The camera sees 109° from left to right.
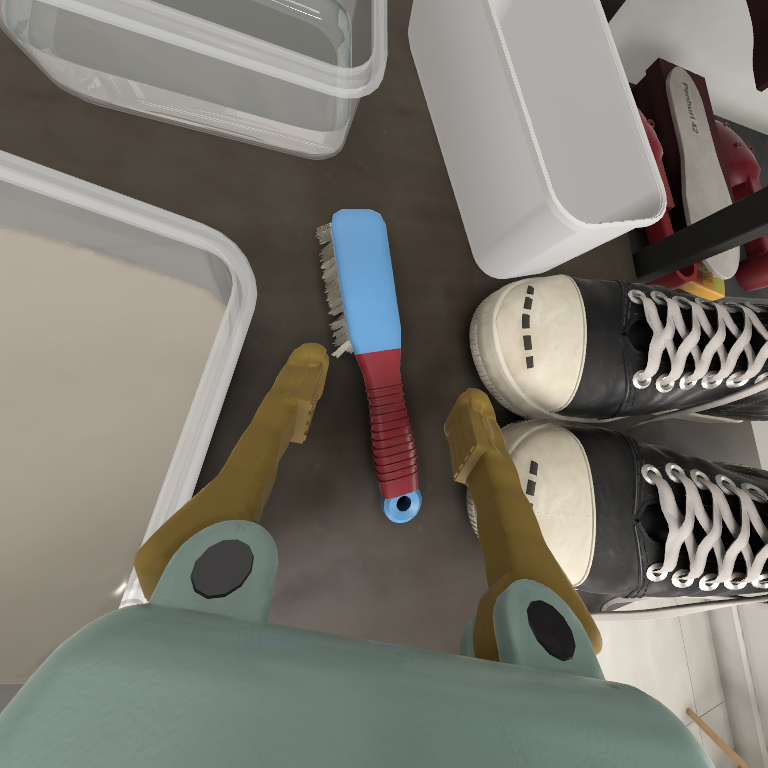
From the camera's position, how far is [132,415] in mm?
110

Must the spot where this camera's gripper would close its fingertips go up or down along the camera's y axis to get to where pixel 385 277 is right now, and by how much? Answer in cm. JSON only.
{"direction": "up", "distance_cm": 6.1}

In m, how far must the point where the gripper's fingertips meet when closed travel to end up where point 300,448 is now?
0.061

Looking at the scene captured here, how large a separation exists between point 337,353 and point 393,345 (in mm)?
35

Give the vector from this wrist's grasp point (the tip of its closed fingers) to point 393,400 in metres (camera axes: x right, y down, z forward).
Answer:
(0.002, 0.004, 0.009)

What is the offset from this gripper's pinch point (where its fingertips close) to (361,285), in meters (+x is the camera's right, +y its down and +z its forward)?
(-0.015, -0.055, 0.004)

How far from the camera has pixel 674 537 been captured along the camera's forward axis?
13.4cm

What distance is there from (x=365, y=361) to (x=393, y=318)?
0.092ft

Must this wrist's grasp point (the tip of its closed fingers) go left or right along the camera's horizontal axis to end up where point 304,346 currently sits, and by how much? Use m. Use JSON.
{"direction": "left", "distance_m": 0.038}

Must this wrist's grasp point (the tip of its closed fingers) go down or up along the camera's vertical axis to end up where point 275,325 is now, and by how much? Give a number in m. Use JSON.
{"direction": "up", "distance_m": 0.038}

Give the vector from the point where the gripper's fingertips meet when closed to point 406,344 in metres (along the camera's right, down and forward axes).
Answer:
(0.012, -0.030, 0.042)

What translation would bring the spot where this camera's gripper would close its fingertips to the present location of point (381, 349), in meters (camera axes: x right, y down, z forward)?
(-0.004, -0.023, 0.008)

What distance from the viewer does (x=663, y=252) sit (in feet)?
0.775

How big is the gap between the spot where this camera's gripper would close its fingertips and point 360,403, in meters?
0.034

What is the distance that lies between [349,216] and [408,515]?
6.37 inches

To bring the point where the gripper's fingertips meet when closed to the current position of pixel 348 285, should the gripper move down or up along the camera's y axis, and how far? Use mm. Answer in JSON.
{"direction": "up", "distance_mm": 55}

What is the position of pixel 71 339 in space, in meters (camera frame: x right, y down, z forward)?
(-0.123, -0.018, 0.108)

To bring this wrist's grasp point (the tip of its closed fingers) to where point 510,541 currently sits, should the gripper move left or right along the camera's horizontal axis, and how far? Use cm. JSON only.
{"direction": "right", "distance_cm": 3.1}

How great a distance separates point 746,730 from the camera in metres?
1.159

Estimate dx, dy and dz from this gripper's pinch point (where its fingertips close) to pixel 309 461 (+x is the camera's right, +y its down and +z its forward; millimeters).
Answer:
(-45, 38, 16)
